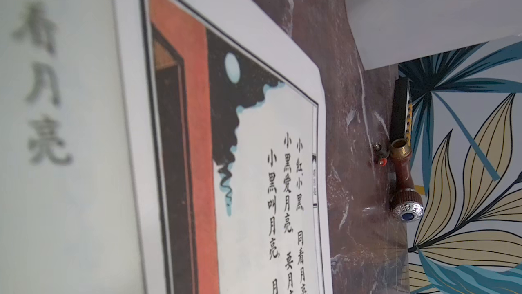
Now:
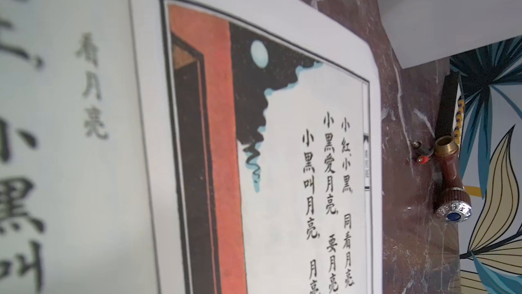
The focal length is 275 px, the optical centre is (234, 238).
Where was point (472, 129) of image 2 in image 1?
[417, 131]
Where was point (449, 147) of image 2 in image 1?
[403, 150]
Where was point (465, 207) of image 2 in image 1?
[418, 207]
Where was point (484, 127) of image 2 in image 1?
[427, 129]
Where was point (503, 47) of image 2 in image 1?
[442, 58]
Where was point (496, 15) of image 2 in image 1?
[455, 23]
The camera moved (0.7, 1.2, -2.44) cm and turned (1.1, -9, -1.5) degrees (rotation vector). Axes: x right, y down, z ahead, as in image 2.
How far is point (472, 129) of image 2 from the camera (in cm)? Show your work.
Match in image 1: (417, 131)
Lens distortion: small, but non-square pixels can throw off triangulation
Depth by eye ≈ 52.6 cm
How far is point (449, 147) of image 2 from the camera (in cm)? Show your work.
Match in image 1: (403, 150)
Lens distortion: small, but non-square pixels can throw off triangulation
Depth by eye ≈ 35.2 cm
